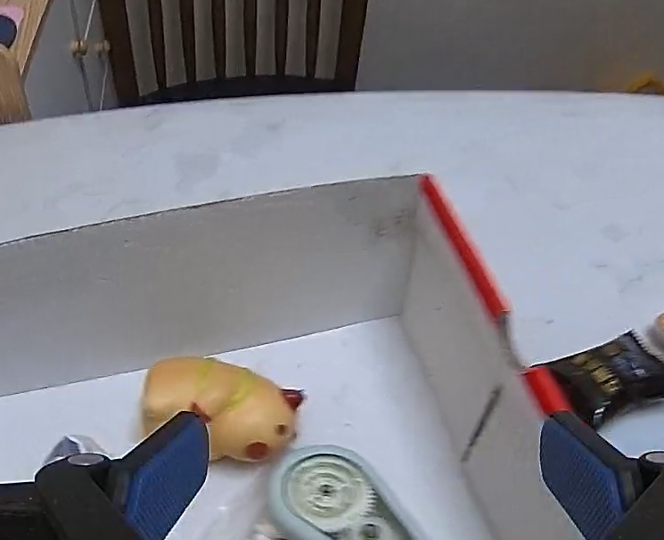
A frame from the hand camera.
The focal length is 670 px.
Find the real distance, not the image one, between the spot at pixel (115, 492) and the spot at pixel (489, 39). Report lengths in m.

1.313 metres

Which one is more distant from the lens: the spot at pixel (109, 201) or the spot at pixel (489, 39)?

The spot at pixel (489, 39)

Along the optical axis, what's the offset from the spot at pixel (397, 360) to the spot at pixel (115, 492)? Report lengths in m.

-0.269 metres

